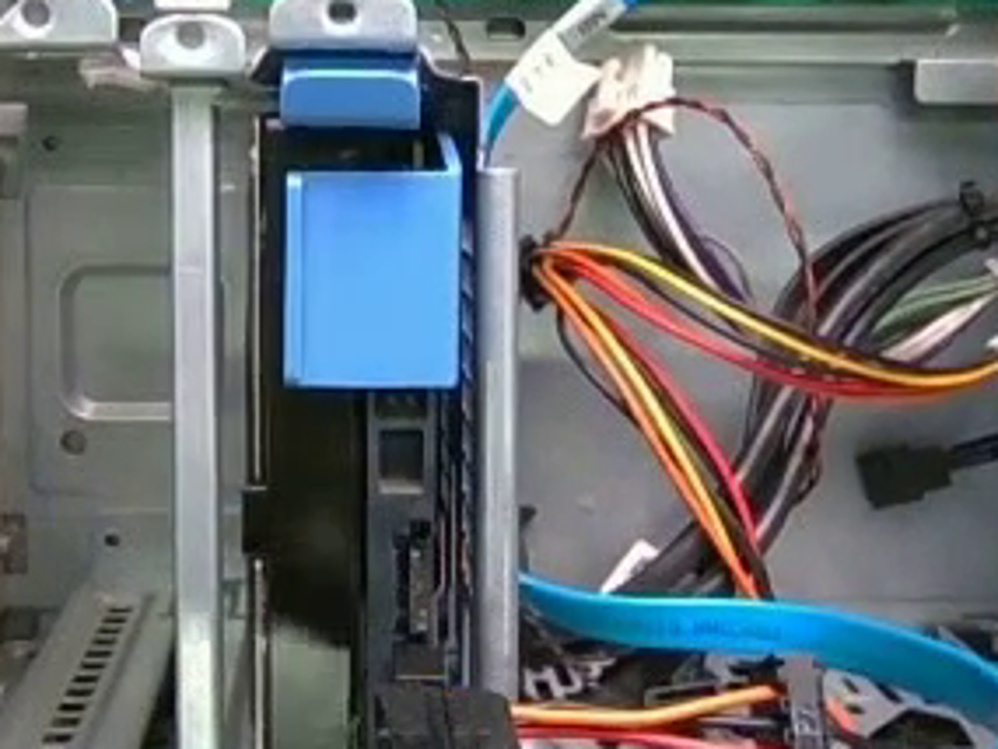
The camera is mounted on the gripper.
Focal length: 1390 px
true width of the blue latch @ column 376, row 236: 0.8 in
